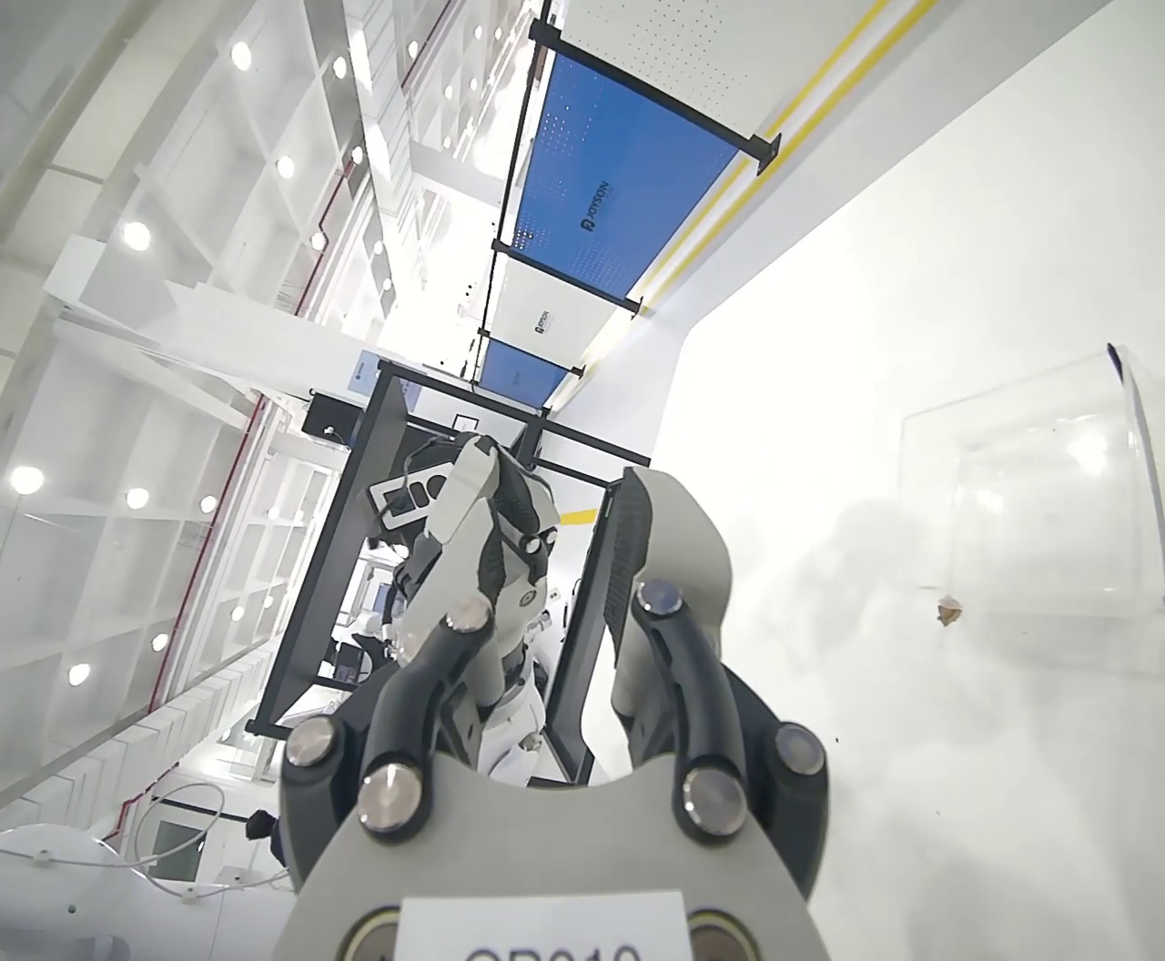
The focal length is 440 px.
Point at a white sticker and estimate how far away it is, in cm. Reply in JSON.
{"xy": [644, 925], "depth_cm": 4.6}
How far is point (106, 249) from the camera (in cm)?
226.6
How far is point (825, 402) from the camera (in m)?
0.35
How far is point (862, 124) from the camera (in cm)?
155.0
